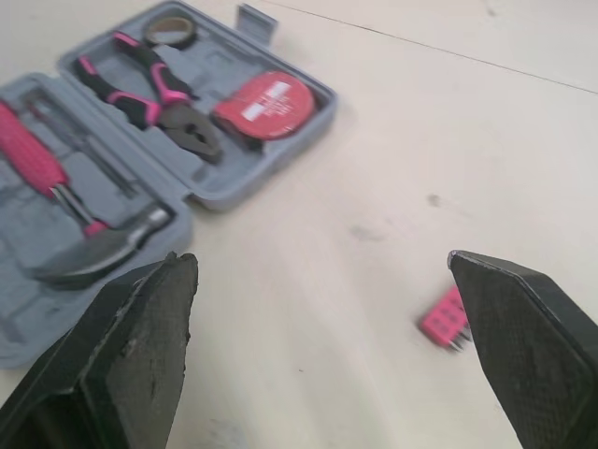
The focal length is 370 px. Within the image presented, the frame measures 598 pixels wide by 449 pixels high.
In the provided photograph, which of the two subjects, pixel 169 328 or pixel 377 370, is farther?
pixel 377 370

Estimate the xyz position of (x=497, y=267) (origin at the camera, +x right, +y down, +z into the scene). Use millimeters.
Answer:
(44, 9, 79)

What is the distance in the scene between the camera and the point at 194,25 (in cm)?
32.0

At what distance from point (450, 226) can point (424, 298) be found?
0.052 metres

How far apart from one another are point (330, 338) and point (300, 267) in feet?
0.145

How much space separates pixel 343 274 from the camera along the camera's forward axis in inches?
8.42

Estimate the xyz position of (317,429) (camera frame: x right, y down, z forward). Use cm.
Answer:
(0.9, 9.8, 17.6)

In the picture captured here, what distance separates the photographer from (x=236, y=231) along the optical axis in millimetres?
232

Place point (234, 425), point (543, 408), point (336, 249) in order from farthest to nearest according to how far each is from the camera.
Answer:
1. point (336, 249)
2. point (234, 425)
3. point (543, 408)

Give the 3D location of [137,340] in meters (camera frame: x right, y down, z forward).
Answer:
(-0.028, 0.020, 0.063)

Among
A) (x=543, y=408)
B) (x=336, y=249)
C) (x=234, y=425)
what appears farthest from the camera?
(x=336, y=249)

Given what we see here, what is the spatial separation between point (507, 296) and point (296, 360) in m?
0.138

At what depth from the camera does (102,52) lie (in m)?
0.296

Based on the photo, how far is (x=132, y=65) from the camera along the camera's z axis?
295mm

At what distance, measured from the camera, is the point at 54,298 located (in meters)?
0.204

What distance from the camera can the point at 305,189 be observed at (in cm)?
24.5

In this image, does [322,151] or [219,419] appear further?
[322,151]

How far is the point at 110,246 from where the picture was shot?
0.207m

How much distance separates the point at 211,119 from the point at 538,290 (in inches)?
9.39

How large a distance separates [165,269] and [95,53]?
11.52 inches

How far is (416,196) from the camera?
0.239m

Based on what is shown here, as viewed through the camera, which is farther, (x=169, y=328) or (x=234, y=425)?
(x=234, y=425)

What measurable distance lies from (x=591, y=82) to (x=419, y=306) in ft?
0.817
